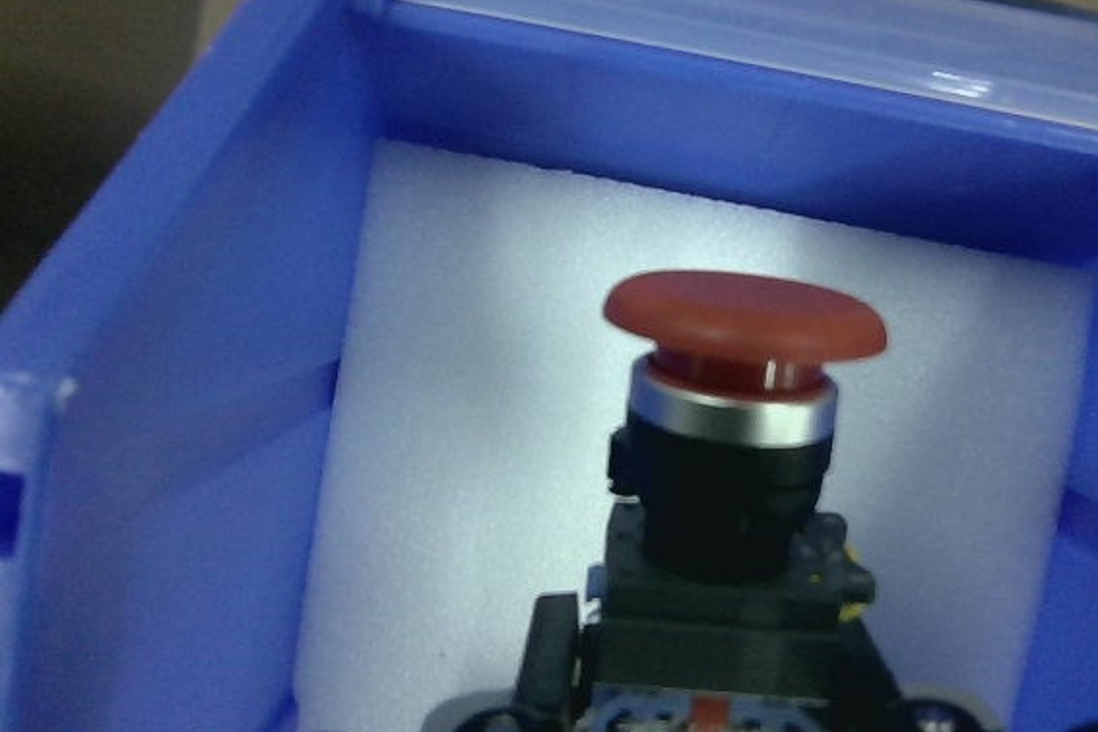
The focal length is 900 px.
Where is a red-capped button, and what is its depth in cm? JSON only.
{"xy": [726, 331], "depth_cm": 12.7}
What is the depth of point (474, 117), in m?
0.197
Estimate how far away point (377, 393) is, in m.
0.213
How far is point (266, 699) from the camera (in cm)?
20.1
